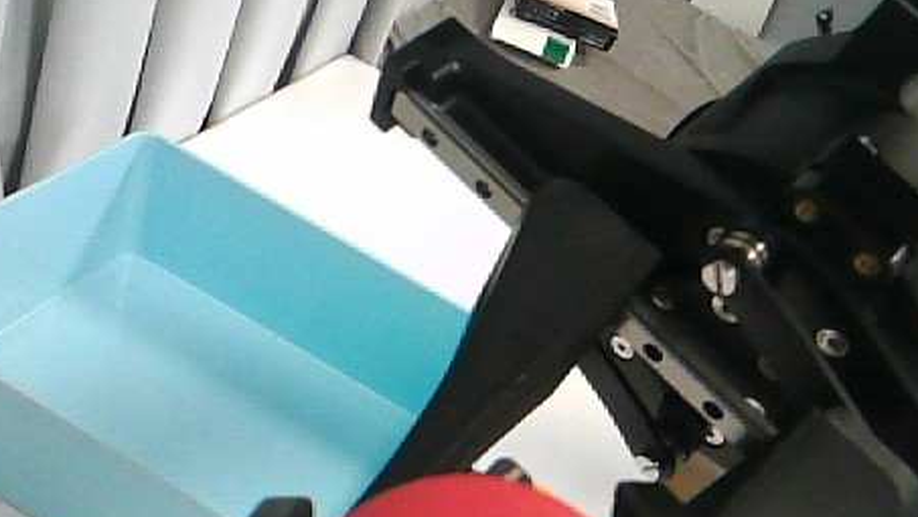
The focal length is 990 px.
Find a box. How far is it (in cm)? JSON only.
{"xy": [134, 345], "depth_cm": 65.3}
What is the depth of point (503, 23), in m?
1.242
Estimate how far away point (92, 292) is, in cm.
67.4
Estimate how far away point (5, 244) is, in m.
0.582
